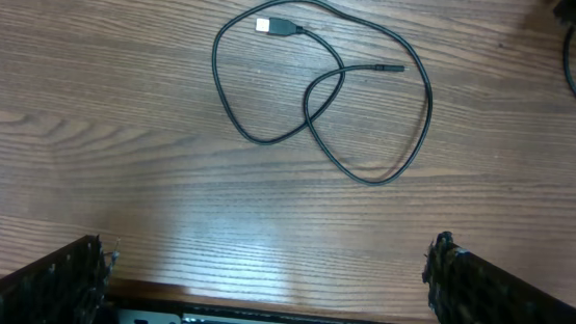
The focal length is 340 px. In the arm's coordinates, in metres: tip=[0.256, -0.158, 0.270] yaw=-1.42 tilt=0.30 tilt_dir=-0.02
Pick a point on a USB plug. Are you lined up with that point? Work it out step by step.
USB plug: at (281, 27)
Spot straight below the gripper: (257, 127)
Error right in the image ≈ 0.023 m
Error up in the image ≈ 0.105 m
Image right, in the arm's axes = (cos(yaw), sin(yaw)) = (cos(-1.42), sin(-1.42)) = (0.150, -0.989)
Image up, in the arm's axes = (-sin(yaw), cos(yaw)) = (0.989, 0.150)
Move = error right × image right + error up × image up = 0.023 × (0.150, -0.989) + 0.105 × (0.989, 0.150) = (0.107, -0.007) m
Target = tip + move = (0.256, -0.158) + (0.107, -0.007) = (0.363, -0.165) m
Distance to move = √(0.107² + (-0.007)²) = 0.107 m
Lined up (within 0.02 m)? 0.107 ≥ 0.02, so no
